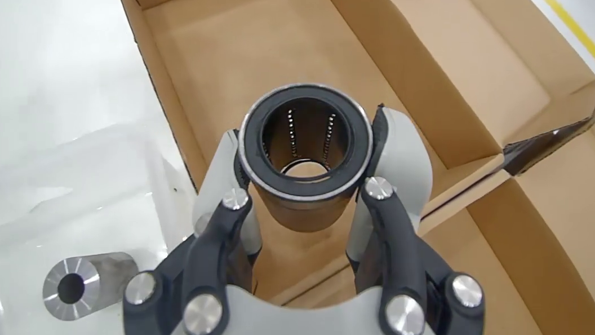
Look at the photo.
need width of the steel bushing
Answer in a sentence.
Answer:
That'd be about 3.7 cm.
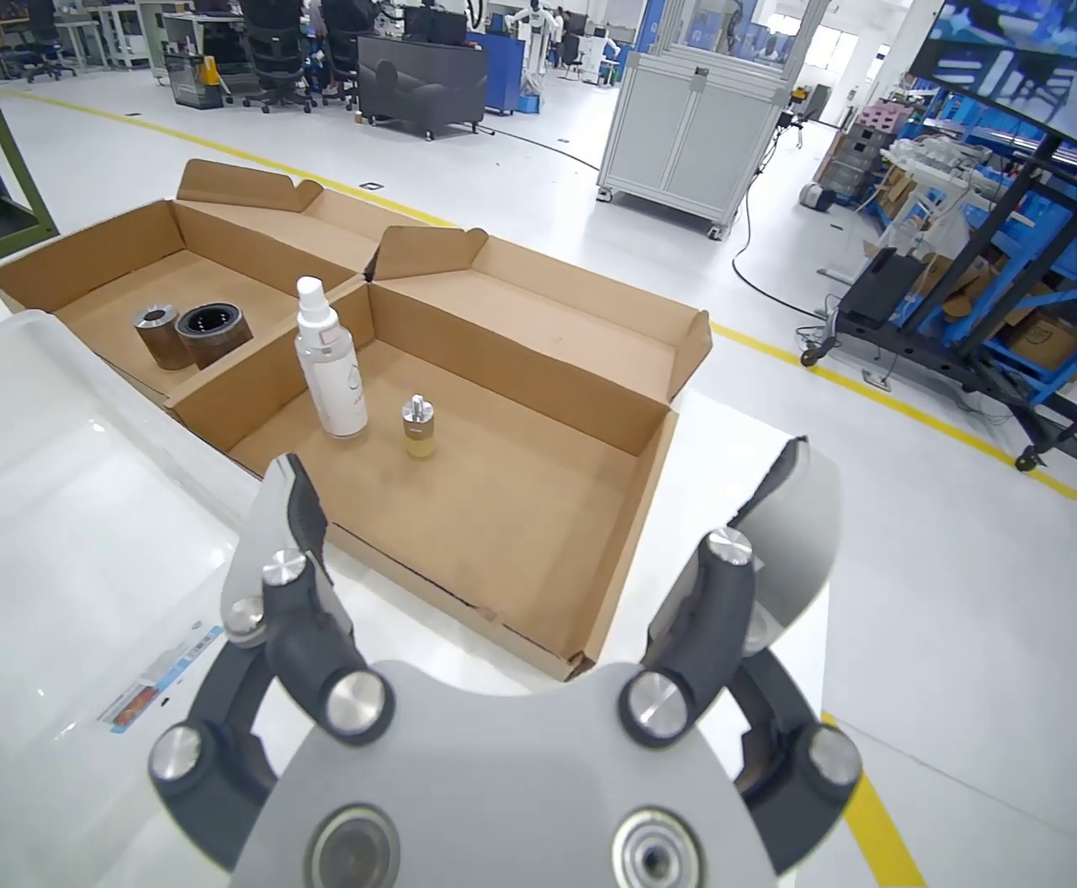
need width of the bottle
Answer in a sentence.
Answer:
That'd be about 4.1 cm.
